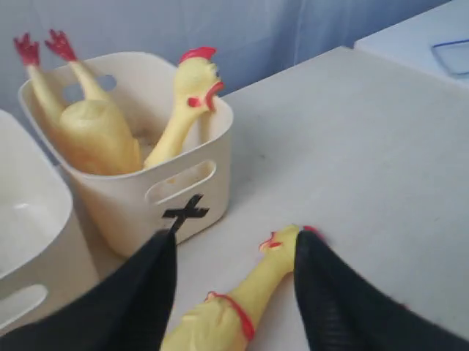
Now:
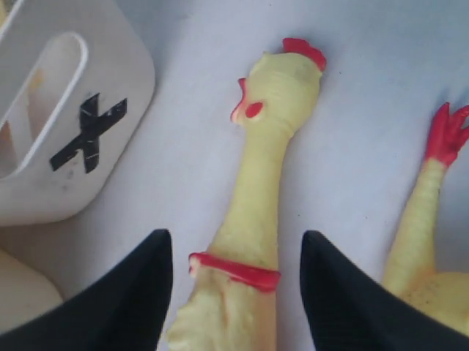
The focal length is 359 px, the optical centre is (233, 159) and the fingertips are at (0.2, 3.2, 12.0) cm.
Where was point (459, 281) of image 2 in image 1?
out of view
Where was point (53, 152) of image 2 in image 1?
[170, 207]
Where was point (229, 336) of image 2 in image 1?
[218, 328]
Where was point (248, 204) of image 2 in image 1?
[253, 284]
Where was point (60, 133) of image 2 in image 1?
[178, 200]
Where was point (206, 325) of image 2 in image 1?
[209, 316]
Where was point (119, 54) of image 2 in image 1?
[221, 184]
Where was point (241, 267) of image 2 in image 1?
[237, 306]
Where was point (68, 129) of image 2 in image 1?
[181, 202]
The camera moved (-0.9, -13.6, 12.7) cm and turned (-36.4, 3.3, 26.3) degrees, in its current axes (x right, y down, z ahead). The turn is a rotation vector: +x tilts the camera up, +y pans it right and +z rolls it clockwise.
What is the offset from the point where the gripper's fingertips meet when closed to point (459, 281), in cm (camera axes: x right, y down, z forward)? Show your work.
Match in image 1: out of view, so can't triangulate
Depth by eye ~ 17.4 cm
Right of the camera ~ 10.8 cm
Down from the camera ~ 5.8 cm
Offset = (right, down, depth) - fingertips = (10.8, 5.8, 17.4) - (0.2, 3.2, 12.0) = (10.6, 2.6, 5.4) cm
Would closing now pinch that exact spot? no
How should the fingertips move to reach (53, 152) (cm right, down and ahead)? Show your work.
Match in image 1: (170, 207)
Lens distortion: small
Without the rotation = (170, 207) rotated by (36.4, -3.3, -26.3) degrees = (115, 4)
Parallax in y = 4 - 152 = -148 px
Pixels from centre = 4 - 159 = -155 px
Depth = (focal length * move down - pixels from centre * move ahead) / parallax = (359 * (-13.6) - (-155) * 12.7) / (-148) = (-4882.4 - (-1968.5)) / (-148) = -2913.9 / (-148) = 19.7 cm
Right of the camera ~ -9.7 cm
Down from the camera ~ -0.4 cm
Offset = (right, down, depth) - fingertips = (-9.7, -0.4, 19.7) - (0.2, 3.2, 12.0) = (-9.9, -3.6, 7.7) cm
Would closing now pinch that exact spot? no
